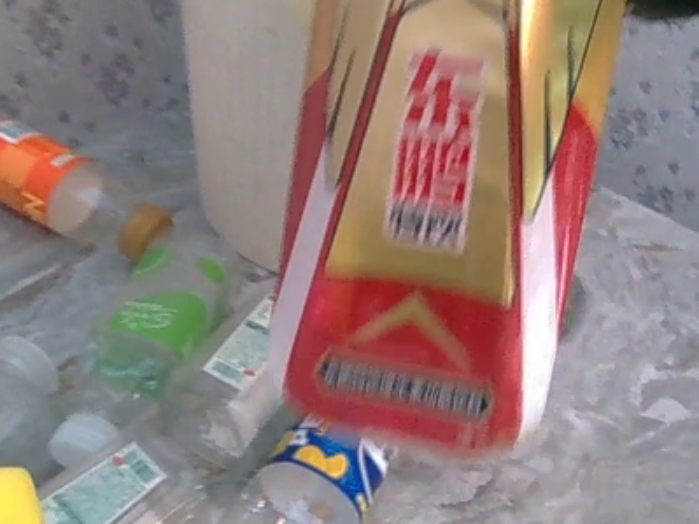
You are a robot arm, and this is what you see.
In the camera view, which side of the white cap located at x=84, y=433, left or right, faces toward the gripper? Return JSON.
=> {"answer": "right"}
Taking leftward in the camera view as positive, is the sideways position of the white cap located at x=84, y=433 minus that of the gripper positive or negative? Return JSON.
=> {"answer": "positive"}
